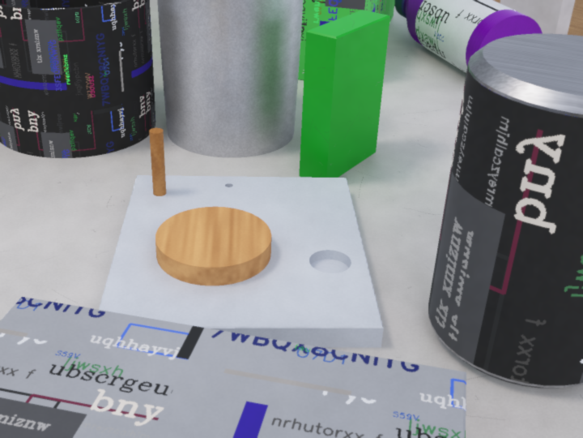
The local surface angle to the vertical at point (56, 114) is 0 degrees.
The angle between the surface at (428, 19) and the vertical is 13 degrees.
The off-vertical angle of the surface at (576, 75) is 90 degrees.
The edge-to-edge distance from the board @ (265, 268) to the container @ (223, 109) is 4cm.
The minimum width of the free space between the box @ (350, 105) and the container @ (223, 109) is 3cm.
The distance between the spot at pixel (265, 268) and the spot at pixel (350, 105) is 12cm.
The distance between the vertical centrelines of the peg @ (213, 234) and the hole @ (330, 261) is 5cm.
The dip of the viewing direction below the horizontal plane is 30 degrees.
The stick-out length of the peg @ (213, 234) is 1cm.
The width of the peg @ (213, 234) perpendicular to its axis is 5cm.
